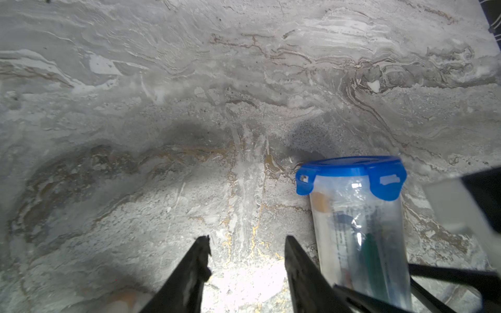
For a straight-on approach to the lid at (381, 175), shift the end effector 0.108 m to the right and 0.007 m up.
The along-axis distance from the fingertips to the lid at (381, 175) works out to 0.053 m.
